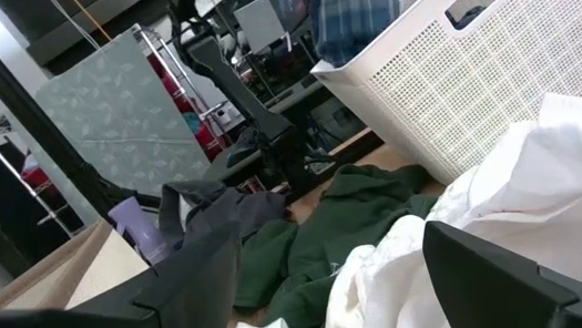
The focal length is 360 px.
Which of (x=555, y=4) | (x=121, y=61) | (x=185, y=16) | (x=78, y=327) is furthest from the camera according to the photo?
(x=121, y=61)

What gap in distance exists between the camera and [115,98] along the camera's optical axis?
259.4cm

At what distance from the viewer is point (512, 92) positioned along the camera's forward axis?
39.4 centimetres

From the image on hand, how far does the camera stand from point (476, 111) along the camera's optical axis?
394mm

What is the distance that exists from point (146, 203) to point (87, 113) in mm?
2157

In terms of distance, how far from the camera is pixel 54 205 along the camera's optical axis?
102.62 inches

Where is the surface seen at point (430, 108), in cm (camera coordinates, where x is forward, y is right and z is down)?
(38.6, 15.1, -6.0)

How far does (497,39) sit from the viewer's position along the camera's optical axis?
37.6 cm

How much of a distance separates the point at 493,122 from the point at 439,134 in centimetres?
6.3

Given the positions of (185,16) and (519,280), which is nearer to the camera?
(519,280)

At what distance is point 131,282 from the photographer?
0.222 feet

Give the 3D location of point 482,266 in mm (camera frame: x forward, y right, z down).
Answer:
(76, 41, 22)

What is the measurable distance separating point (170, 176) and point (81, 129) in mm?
688

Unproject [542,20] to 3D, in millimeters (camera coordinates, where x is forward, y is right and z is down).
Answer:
(368, 260, -148)

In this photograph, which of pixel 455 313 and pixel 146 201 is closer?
pixel 455 313

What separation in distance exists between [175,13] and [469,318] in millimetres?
742

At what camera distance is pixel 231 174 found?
126.9 centimetres

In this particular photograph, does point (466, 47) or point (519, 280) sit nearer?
point (519, 280)

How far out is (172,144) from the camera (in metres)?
2.730

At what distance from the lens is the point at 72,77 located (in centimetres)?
252.7

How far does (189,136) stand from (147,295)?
278.3 cm

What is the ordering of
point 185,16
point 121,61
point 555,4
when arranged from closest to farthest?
1. point 555,4
2. point 185,16
3. point 121,61

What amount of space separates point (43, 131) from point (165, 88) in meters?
2.071
